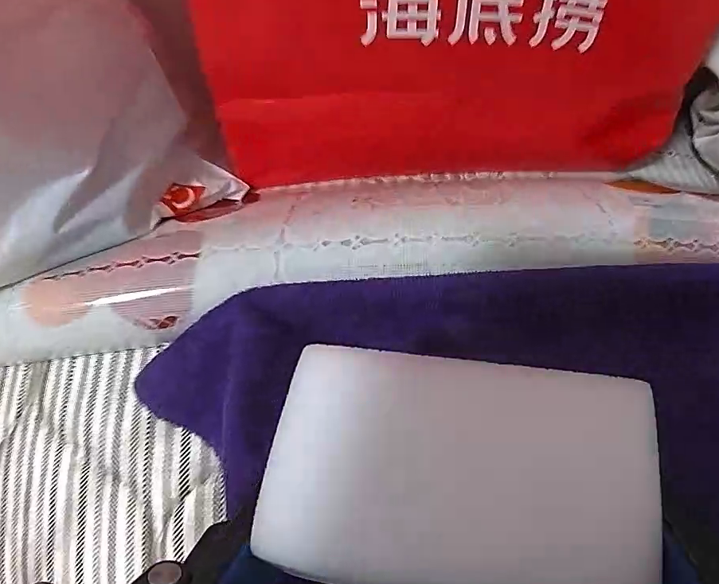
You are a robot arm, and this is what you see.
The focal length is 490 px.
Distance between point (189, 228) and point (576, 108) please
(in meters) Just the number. 0.175
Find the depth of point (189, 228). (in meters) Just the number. 0.191
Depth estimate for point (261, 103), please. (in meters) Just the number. 0.200
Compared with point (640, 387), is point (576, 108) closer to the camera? No.
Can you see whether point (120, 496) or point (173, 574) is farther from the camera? point (120, 496)
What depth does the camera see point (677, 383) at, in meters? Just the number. 0.165
